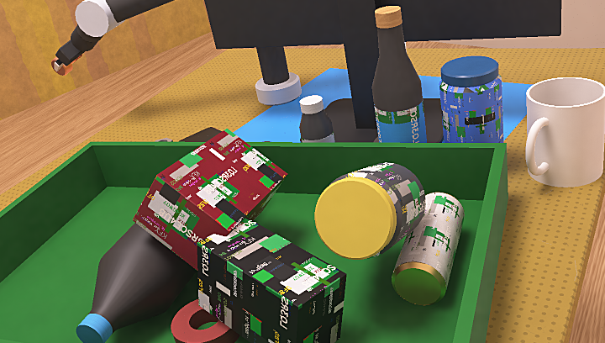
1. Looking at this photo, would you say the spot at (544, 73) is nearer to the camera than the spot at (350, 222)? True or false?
False.
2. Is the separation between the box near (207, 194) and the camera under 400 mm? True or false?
False.
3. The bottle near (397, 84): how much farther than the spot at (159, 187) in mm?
134
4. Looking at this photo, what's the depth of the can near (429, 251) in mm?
627
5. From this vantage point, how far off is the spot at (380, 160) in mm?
801
